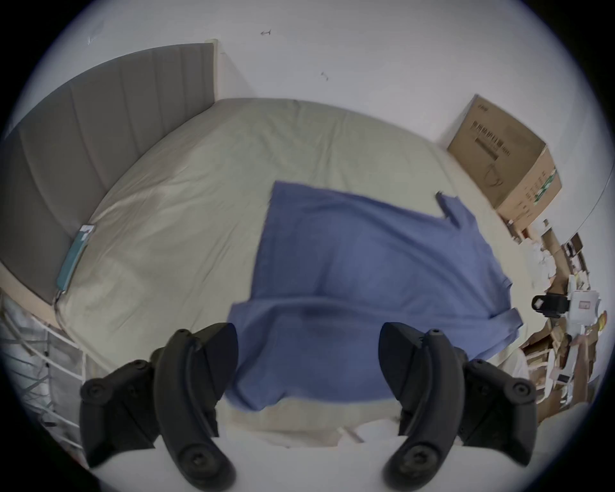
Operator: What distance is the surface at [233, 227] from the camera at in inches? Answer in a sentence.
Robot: The image puts the surface at [233, 227] at a depth of 10.5 inches.
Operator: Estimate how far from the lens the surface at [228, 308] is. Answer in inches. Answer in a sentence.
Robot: The surface at [228, 308] has a depth from the camera of 7.9 inches.
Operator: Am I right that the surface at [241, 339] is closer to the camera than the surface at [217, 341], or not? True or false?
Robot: false
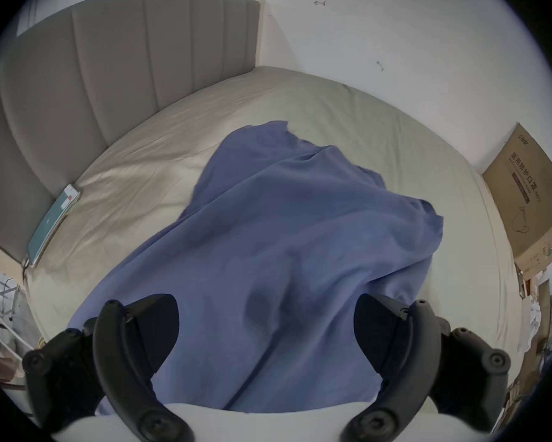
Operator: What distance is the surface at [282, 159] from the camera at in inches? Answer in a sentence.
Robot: The image puts the surface at [282, 159] at a depth of 9.5 inches.
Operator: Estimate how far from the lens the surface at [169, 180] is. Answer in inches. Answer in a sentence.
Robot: The surface at [169, 180] has a depth from the camera of 8.6 inches.
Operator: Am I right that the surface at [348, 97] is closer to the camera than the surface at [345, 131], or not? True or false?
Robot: false
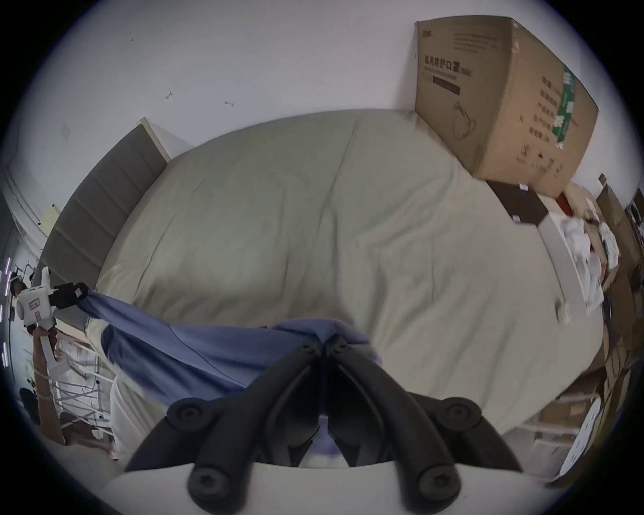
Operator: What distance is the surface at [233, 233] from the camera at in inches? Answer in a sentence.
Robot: The image puts the surface at [233, 233] at a depth of 15.5 inches.
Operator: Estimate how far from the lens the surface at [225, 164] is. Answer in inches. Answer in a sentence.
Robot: The surface at [225, 164] has a depth from the camera of 23.4 inches.
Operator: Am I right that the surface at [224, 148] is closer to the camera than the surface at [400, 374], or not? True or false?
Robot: false
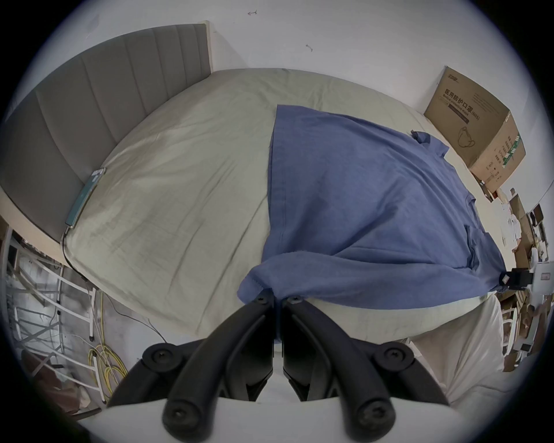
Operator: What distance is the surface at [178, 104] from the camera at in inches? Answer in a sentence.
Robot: The image puts the surface at [178, 104] at a depth of 15.3 inches.
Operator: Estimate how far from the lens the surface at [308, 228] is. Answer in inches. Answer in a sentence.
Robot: The surface at [308, 228] has a depth from the camera of 7.6 inches.
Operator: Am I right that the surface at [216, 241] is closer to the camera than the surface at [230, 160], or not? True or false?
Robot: true
